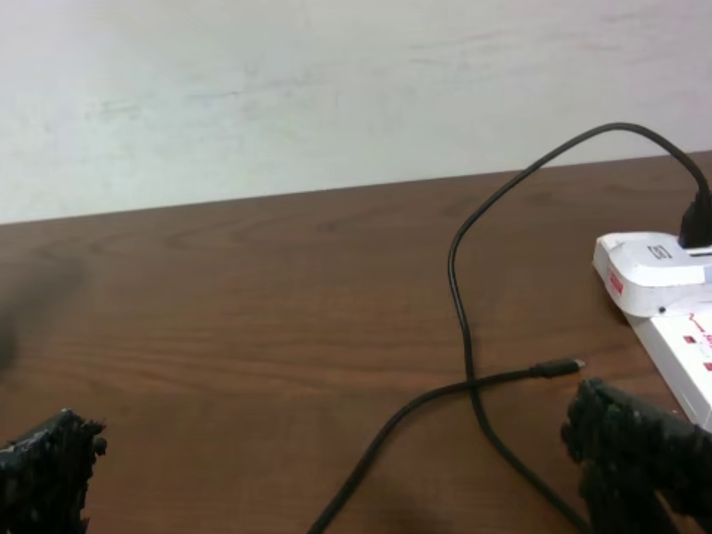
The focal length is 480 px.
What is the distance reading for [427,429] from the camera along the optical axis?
0.29 m

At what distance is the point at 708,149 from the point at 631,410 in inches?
23.27

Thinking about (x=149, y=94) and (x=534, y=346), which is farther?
(x=149, y=94)

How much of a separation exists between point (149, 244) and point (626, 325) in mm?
483

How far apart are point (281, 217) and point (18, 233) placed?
0.40 metres

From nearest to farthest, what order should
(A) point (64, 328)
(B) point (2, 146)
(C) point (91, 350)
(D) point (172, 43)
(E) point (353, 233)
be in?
1. (C) point (91, 350)
2. (A) point (64, 328)
3. (E) point (353, 233)
4. (D) point (172, 43)
5. (B) point (2, 146)

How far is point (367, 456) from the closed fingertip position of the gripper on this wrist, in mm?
198

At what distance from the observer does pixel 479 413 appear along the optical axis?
0.30 metres

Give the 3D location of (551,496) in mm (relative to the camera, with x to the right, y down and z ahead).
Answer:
(96, 114, 248)

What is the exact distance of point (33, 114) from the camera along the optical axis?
0.61m

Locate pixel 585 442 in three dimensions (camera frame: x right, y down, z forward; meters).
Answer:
(0.042, 0.033, 0.094)

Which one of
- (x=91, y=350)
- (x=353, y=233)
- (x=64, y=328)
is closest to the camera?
(x=91, y=350)

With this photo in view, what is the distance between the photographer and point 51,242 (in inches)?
23.34

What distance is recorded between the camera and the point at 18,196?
682 millimetres

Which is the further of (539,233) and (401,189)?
(401,189)

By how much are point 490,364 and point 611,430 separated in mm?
252

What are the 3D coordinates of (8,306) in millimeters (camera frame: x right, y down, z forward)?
(-367, 42, 472)

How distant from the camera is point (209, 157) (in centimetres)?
61.5

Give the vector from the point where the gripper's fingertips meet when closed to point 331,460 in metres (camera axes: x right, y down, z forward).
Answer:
(-0.005, 0.078, 0.185)

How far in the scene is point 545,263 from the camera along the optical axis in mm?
419

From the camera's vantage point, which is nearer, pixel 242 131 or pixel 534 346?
pixel 534 346

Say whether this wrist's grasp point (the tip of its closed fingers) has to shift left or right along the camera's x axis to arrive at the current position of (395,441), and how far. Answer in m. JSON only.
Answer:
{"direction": "right", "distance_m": 0.032}

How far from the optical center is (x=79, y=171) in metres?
0.65

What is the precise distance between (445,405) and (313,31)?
0.42 metres

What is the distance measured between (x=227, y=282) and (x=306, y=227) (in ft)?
0.39

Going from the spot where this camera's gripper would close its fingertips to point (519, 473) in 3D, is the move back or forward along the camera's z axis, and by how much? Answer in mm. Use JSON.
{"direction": "forward", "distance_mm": 167}

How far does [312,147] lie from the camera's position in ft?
1.95
